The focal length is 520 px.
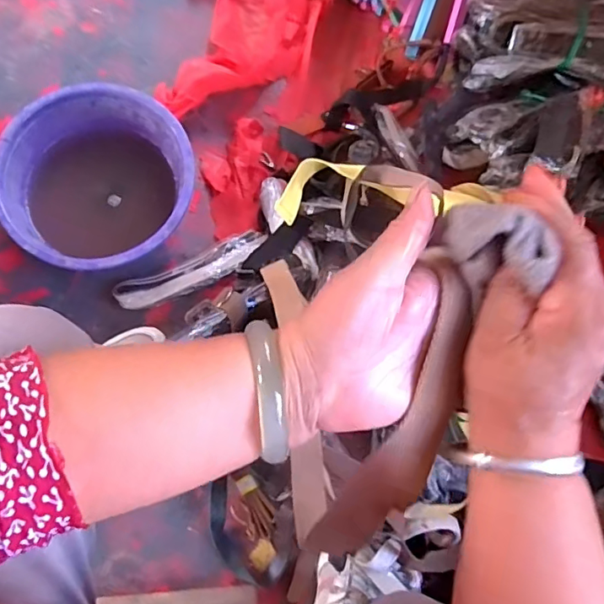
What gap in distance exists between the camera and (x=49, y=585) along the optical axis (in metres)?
0.349

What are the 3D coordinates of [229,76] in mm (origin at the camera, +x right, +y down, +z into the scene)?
(-128, -379, 873)

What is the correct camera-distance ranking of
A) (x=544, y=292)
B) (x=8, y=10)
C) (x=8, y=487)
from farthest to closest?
(x=8, y=10)
(x=544, y=292)
(x=8, y=487)

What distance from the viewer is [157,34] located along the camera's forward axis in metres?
0.926

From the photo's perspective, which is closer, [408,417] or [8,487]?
[8,487]

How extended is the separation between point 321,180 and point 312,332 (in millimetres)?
604

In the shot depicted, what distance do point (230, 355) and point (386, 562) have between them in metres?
0.489

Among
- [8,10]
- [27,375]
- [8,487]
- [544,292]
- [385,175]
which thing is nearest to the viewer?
[8,487]

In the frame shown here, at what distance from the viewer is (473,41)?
86.0 cm

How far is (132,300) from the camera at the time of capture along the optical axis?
2.475 feet

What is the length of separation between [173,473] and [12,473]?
0.244 feet

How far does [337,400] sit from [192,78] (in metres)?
0.738

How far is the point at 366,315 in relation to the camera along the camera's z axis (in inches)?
10.16

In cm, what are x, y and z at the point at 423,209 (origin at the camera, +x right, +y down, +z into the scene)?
(5.7, -4.5, 27.1)

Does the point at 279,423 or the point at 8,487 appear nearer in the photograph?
the point at 8,487

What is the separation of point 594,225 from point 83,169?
84.6 centimetres

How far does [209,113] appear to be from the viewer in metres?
0.919

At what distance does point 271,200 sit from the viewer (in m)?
0.805

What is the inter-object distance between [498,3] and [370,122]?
0.785 feet

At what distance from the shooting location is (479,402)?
0.923 ft

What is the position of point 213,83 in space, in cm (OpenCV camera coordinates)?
(-15.4, -36.4, 86.1)

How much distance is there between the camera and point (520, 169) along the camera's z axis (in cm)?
82.1

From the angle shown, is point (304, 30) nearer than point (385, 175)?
No
